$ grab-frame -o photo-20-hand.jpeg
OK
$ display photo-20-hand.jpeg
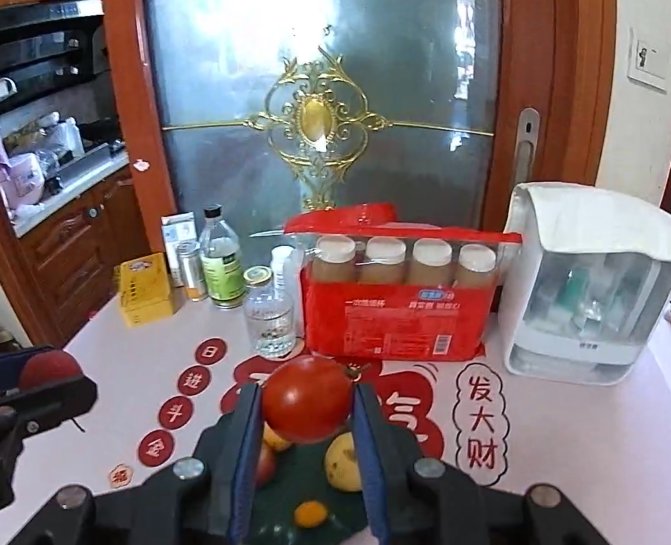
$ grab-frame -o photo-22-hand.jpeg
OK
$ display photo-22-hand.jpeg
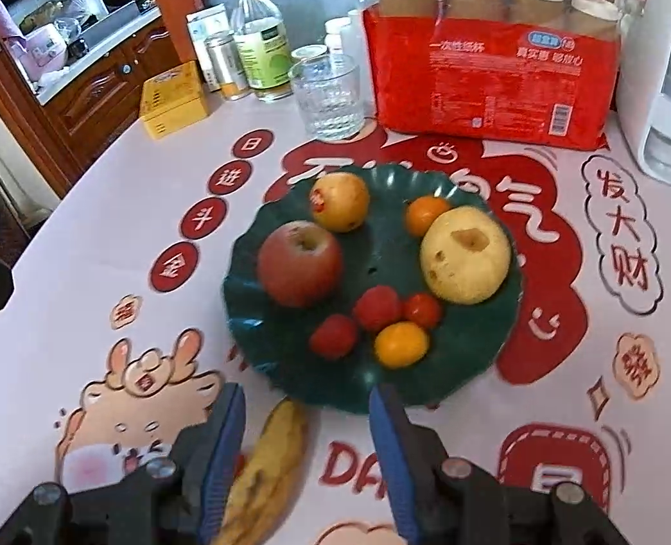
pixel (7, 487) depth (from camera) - 24.3 cm
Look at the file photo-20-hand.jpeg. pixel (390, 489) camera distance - 7.3 cm
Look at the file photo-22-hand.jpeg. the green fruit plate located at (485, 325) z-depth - 27.1 cm
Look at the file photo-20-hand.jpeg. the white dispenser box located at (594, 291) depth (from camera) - 47.6 cm
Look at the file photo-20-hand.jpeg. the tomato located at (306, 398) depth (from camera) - 10.3 cm
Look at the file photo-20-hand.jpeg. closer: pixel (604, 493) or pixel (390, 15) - pixel (604, 493)
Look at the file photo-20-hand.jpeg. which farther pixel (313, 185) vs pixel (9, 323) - pixel (9, 323)
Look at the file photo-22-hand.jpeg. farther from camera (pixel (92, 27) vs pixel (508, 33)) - pixel (92, 27)
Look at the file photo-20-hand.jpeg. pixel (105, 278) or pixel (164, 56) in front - pixel (164, 56)
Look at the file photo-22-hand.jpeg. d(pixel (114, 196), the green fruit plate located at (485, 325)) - 48.5 cm
